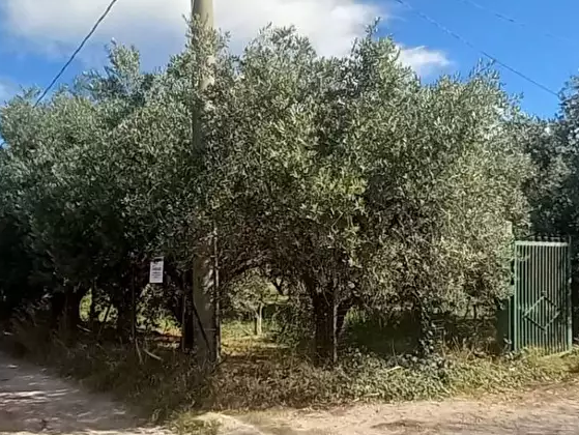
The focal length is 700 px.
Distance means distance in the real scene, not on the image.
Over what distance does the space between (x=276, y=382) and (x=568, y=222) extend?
7205 millimetres

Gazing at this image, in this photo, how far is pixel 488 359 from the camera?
422 inches

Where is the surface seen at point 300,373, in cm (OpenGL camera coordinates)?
(15, -211, -942)

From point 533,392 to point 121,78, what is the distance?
1020 cm

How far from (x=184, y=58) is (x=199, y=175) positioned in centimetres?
172

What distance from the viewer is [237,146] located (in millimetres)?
9005

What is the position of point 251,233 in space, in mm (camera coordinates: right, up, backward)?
(-503, -215, -9303)

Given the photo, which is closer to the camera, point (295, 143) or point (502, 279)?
point (295, 143)

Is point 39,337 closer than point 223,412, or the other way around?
point 223,412

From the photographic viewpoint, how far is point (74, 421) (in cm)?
904

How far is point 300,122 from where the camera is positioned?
861 cm

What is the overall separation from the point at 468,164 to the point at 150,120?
4633 mm

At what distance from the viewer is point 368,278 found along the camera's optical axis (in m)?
9.13

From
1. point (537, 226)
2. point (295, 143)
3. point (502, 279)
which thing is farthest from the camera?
point (537, 226)

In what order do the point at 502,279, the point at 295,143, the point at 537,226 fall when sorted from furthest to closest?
the point at 537,226, the point at 502,279, the point at 295,143

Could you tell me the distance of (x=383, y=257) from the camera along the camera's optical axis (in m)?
8.98

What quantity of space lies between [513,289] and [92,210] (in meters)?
6.93

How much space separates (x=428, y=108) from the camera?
9.15 m

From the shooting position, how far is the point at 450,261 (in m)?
9.22

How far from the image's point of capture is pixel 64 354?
1353 centimetres

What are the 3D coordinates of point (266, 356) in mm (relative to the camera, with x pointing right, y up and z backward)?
(-363, -2229, -11183)

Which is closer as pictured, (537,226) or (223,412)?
(223,412)

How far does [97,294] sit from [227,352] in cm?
391
